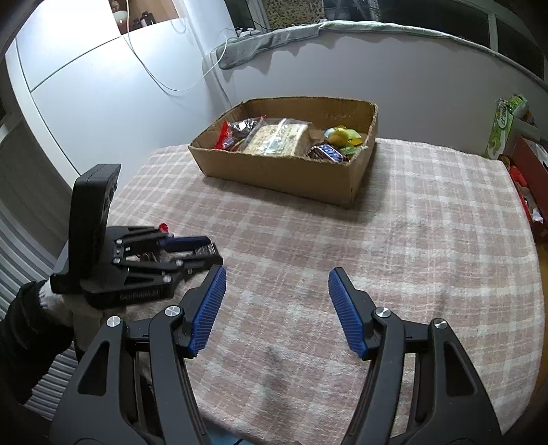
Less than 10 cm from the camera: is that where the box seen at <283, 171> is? no
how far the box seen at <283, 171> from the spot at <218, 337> 18.3 cm
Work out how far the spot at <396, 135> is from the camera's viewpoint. 64.4 cm
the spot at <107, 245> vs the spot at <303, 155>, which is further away the spot at <303, 155>
